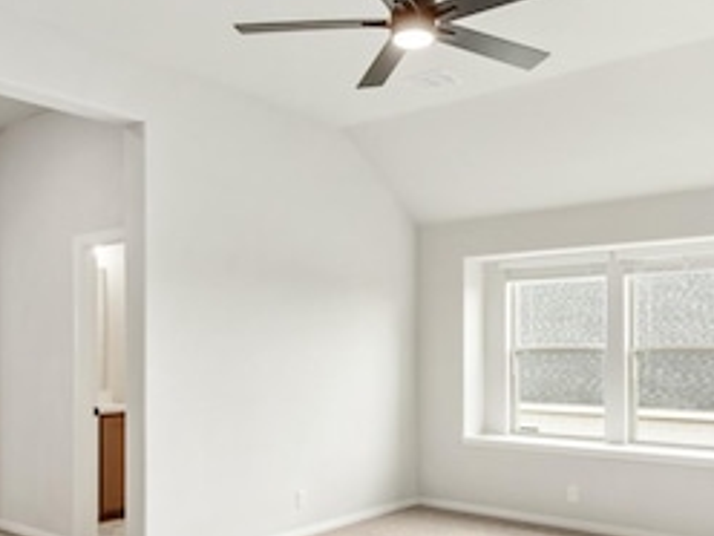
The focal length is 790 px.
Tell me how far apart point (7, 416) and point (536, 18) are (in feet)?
15.8

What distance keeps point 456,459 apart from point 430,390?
0.64m

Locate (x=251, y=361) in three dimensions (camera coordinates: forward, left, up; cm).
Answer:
(536, 70, -66)

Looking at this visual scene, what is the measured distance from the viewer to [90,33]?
4480mm

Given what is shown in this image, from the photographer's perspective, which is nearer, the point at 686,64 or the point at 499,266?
the point at 686,64

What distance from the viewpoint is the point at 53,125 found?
20.1ft

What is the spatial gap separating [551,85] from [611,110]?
1.37 ft

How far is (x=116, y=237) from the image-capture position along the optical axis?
5.55 m

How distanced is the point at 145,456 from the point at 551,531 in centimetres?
305

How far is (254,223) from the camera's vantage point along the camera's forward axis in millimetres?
5477

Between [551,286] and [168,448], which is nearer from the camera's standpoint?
[168,448]

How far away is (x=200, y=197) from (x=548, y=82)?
230cm

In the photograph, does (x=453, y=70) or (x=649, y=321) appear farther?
(x=649, y=321)

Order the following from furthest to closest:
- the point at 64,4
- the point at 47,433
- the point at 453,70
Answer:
1. the point at 47,433
2. the point at 453,70
3. the point at 64,4

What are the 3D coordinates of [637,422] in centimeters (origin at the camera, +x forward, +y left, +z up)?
(588, -220, -121)

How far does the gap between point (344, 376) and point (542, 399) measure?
1727 mm

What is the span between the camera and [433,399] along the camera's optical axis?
6743 mm

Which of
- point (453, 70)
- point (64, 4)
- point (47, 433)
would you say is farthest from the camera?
point (47, 433)

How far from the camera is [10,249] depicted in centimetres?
639

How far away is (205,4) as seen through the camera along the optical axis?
4085mm

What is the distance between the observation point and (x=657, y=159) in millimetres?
5265

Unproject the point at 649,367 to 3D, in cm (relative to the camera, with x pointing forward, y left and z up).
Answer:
(586, -226, -78)

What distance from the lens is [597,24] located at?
4157mm
